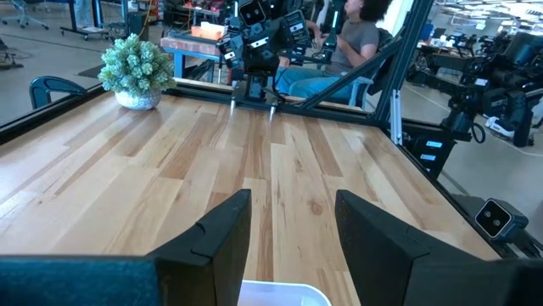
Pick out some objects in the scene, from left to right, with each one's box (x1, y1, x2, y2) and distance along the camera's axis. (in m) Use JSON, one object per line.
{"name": "potted green plant", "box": [98, 34, 176, 110], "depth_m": 0.536}
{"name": "orange box", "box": [191, 26, 222, 40], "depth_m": 1.909}

